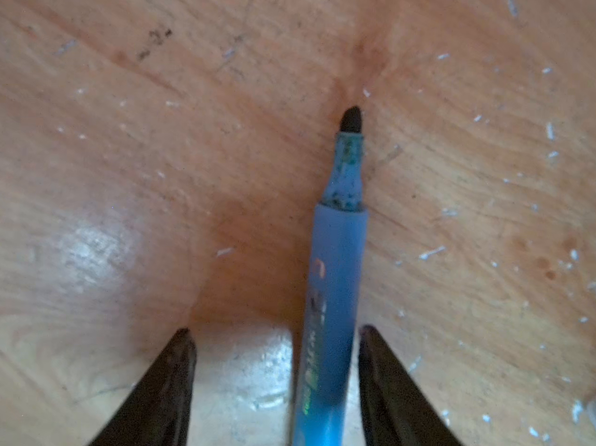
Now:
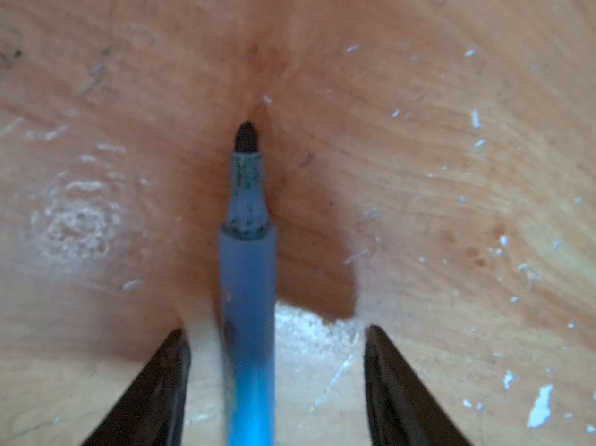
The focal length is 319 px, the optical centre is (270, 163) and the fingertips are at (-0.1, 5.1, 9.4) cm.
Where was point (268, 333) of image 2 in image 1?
[352, 311]
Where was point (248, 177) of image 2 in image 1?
[353, 154]
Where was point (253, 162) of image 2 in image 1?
[358, 141]
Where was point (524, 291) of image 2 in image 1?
[594, 312]
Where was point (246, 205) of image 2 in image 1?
[349, 179]
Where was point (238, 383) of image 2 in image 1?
[319, 359]
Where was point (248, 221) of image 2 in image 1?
[350, 194]
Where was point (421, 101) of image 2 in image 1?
[501, 109]
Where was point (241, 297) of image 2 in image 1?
[333, 269]
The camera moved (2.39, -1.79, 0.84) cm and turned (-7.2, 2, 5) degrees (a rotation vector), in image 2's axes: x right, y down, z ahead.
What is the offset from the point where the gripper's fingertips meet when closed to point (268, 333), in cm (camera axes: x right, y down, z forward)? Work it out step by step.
Match in image 1: (352, 311)
Lens distortion: small
Without the rotation = (352, 311) rotated by (7.2, -2, -5) degrees = (347, 257)
Shift in x = 347 - 268 = 79 px
Pixels from centre = 347 - 270 = 77 px
Depth = (focal length * move right - pixels from centre * move ahead) / shift = (319 * 2.39 - 77 * 0.84) / 79 = (762.41 - 64.68) / 79 = 697.73 / 79 = 8.8 cm
Right of the camera: about -0.1 cm
Down from the camera: about 4.4 cm
From the fingertips = (right, down, depth) - fingertips = (-0.1, 4.4, 8.8) - (-0.1, 5.1, 9.4) = (0.0, -0.7, -0.6) cm
Would the fingertips close on that exact spot? yes
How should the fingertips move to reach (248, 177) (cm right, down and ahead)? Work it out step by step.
Match in image 1: (353, 154)
Lens distortion: small
Without the rotation = (353, 154) rotated by (7.2, -2, -5) degrees = (339, 107)
Shift in x = 339 - 248 = 91 px
Pixels from centre = 339 - 270 = 69 px
Depth = (focal length * move right - pixels from centre * move ahead) / shift = (319 * 2.39 - 69 * 0.84) / 91 = (762.41 - 57.96) / 91 = 704.45 / 91 = 7.7 cm
Right of the camera = (x - centre x) * depth / focal length = (248 - 270) * 7.7 / 319 = -0.5 cm
Down from the camera = (y - centre y) * depth / focal length = (177 - 163) * 7.7 / 319 = 0.3 cm
From the fingertips = (right, down, depth) - fingertips = (-0.5, 0.3, 7.7) - (-0.1, 5.1, 9.4) = (-0.4, -4.8, -1.7) cm
Would the fingertips close on that exact spot? no
